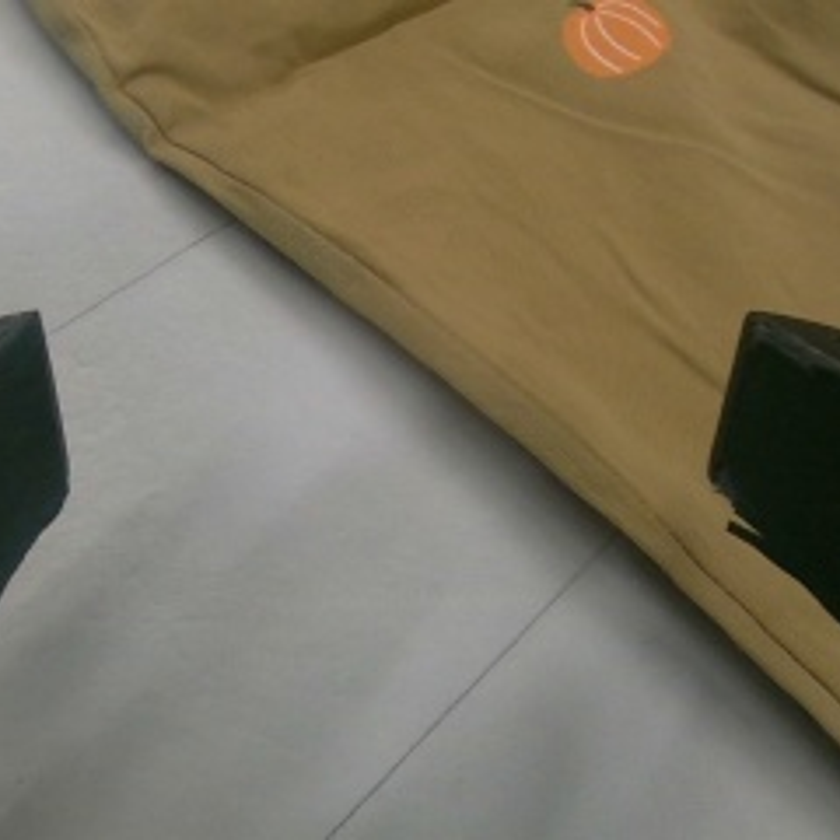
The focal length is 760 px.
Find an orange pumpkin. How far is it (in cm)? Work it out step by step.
Position in the image: (614, 36)
Edges: (561, 38), (670, 38)
Size in the image = 670 - 561 = 109 px
Physical size ≈ 2.7 cm
Distance = focal length * physical size / size in the image = 760 * 2.7 / 109 = 18.8 cm
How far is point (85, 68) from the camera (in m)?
0.156
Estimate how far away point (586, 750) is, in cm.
11.8
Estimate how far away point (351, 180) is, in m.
0.158
